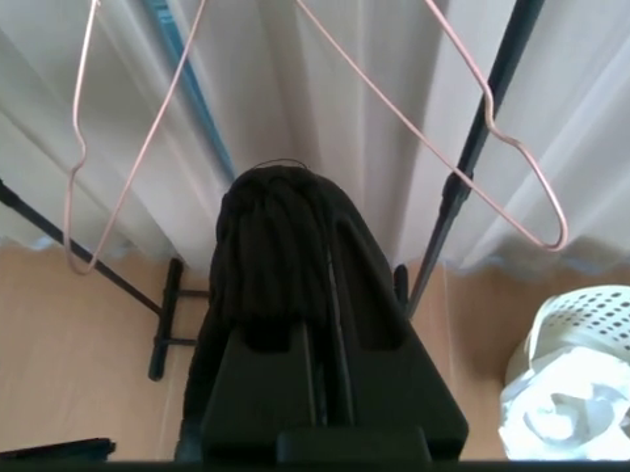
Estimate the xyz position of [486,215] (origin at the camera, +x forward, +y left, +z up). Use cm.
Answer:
(107.5, -41.1, 4.9)

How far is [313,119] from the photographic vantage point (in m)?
0.766

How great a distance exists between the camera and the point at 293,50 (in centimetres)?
63.2

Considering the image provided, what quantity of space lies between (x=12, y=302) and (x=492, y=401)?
1634 mm

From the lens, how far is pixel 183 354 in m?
1.342

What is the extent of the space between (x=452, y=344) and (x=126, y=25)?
1.149 m

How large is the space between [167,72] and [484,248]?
96.9cm

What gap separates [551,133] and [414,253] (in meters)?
0.631

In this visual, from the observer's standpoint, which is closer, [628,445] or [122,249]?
[628,445]

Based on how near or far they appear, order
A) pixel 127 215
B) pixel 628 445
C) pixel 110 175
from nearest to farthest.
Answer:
pixel 628 445 → pixel 110 175 → pixel 127 215

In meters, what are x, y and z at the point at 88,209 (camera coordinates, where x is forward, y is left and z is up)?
(1.209, 0.668, 0.080)

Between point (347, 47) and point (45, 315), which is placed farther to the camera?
point (45, 315)

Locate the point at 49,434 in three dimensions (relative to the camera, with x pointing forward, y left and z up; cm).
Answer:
(125.5, 82.6, -62.1)

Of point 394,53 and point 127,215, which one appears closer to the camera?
point 394,53

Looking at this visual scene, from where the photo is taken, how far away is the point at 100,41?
65.8 centimetres

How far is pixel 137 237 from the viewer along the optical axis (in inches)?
52.96

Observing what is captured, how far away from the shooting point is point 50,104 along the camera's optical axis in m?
0.791

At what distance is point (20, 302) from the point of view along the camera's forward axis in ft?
4.844

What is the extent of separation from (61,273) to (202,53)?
1253mm

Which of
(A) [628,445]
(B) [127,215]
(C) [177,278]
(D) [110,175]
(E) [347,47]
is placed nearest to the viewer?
(E) [347,47]

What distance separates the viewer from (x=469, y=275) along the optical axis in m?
1.381

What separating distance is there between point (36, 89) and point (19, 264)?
1087mm

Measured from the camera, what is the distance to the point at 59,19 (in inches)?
23.88
